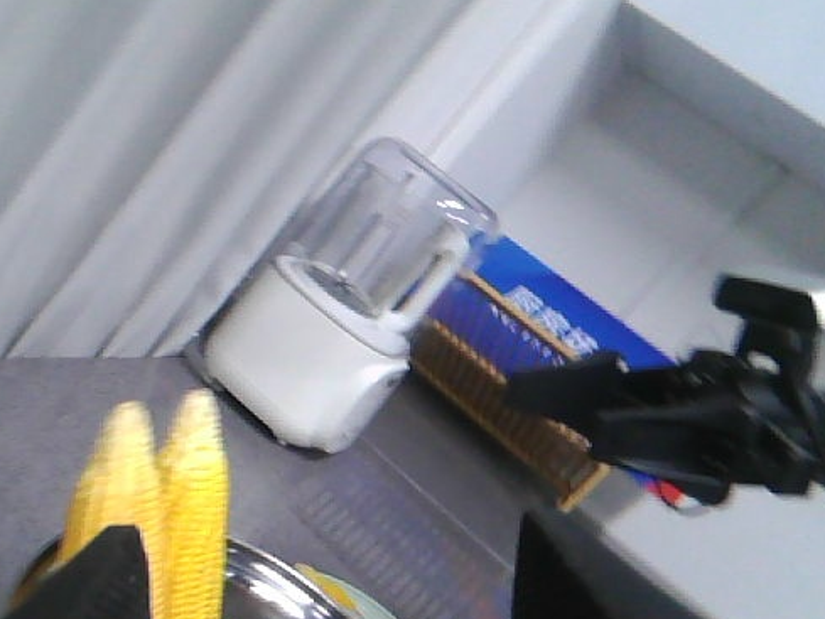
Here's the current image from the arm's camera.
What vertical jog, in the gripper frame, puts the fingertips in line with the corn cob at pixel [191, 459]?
11.3 cm down.
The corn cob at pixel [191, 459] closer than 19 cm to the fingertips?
No.
